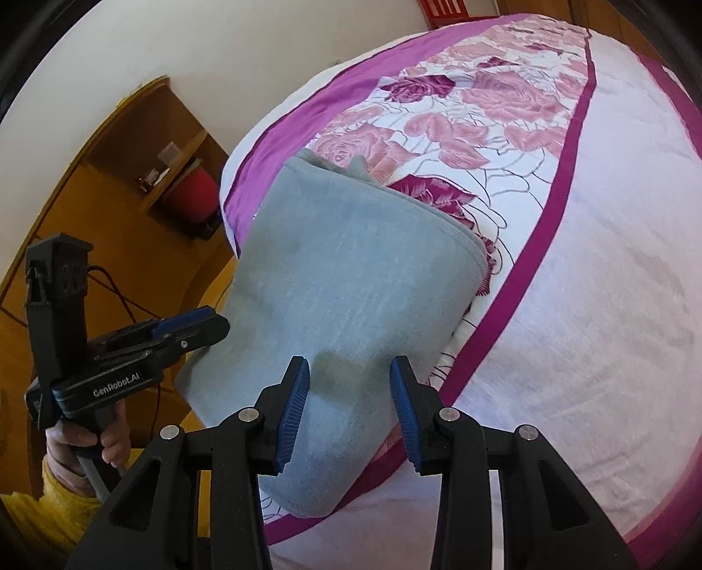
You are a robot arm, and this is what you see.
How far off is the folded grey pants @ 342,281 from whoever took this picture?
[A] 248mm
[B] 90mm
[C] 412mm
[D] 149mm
D
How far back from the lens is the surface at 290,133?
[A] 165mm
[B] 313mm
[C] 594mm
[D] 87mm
B
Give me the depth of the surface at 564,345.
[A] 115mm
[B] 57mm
A
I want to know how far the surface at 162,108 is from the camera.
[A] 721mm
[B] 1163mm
A
